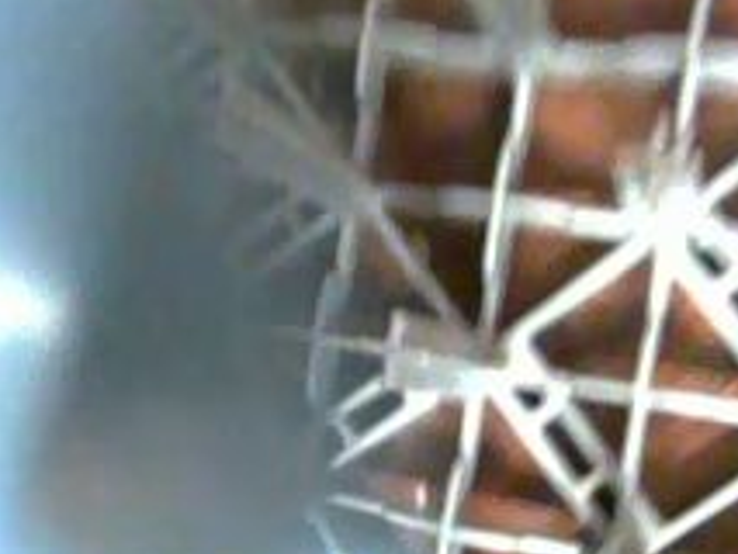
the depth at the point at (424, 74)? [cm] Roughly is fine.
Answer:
28 cm
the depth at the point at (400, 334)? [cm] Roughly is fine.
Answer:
27 cm
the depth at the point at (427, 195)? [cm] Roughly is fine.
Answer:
27 cm
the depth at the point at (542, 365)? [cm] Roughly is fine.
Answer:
26 cm
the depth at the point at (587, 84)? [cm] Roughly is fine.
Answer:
27 cm
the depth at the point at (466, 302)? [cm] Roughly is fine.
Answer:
27 cm
